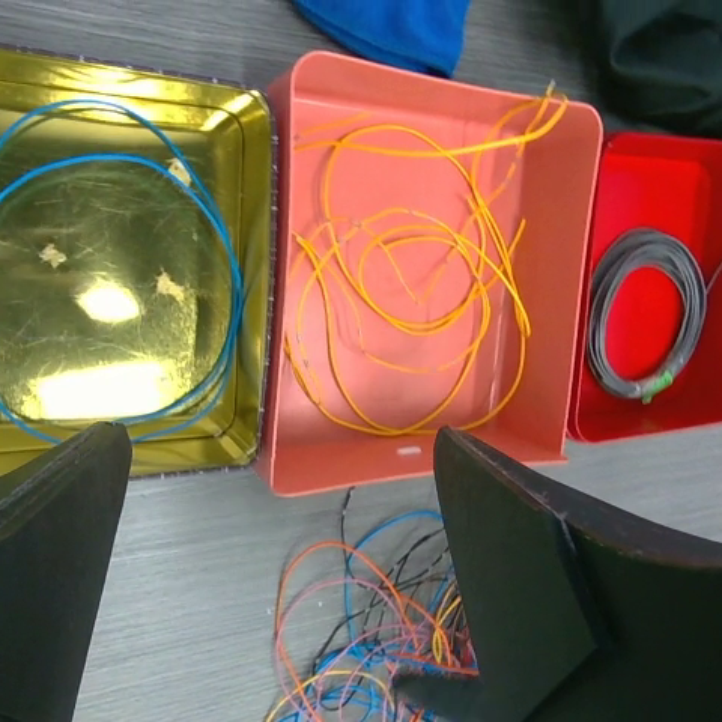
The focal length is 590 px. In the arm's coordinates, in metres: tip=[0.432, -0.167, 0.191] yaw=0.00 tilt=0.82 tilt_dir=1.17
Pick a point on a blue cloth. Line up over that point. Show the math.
Blue cloth: pixel (403, 33)
Where the gripper would land: (157, 357)
Offset right in the image ~ 0.127 m
Offset up in the image ~ 0.166 m
Image right, in the arm's axes = (cos(yaw), sin(yaw)) = (cos(0.00), sin(0.00)) = (1.000, 0.000)
Image up, in the arm's axes = (-sin(yaw), cos(yaw)) = (0.000, 1.000)
Move = offset right * image right + offset up * image up = 0.127 * (1.000, 0.000) + 0.166 * (0.000, 1.000) = (0.127, 0.166) m
New position = tip + move = (0.432, -0.167) + (0.127, 0.166) = (0.559, -0.001) m
Distance to move = sqrt(0.127**2 + 0.166**2) = 0.209 m
Already lined up (within 0.02 m)? 0.209 >= 0.02, so no
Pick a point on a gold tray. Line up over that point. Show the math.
Gold tray: pixel (103, 269)
Where the gripper would land: (157, 357)
Offset right in the image ~ -0.025 m
Offset up in the image ~ 0.044 m
Image right, in the arm's axes = (cos(yaw), sin(yaw)) = (cos(0.00), sin(0.00)) = (1.000, 0.000)
Image up, in the arm's axes = (-sin(yaw), cos(yaw)) = (0.000, 1.000)
Move = offset right * image right + offset up * image up = -0.025 * (1.000, 0.000) + 0.044 * (0.000, 1.000) = (-0.025, 0.044) m
New position = tip + move = (0.432, -0.167) + (-0.025, 0.044) = (0.407, -0.123) m
Distance to move = sqrt((-0.025)**2 + 0.044**2) = 0.051 m
Already lined up (within 0.02 m)? 0.051 >= 0.02, so no
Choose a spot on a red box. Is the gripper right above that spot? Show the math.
Red box: pixel (694, 188)
Where the gripper would land: (157, 357)
Offset right in the image ~ 0.396 m
Offset up in the image ~ 0.108 m
Image right, in the arm's axes = (cos(yaw), sin(yaw)) = (cos(0.00), sin(0.00)) = (1.000, 0.000)
Image up, in the arm's axes = (-sin(yaw), cos(yaw)) = (0.000, 1.000)
Move = offset right * image right + offset up * image up = 0.396 * (1.000, 0.000) + 0.108 * (0.000, 1.000) = (0.396, 0.108) m
New position = tip + move = (0.432, -0.167) + (0.396, 0.108) = (0.828, -0.059) m
Distance to move = sqrt(0.396**2 + 0.108**2) = 0.410 m
Lined up (within 0.02 m)? 0.410 >= 0.02, so no
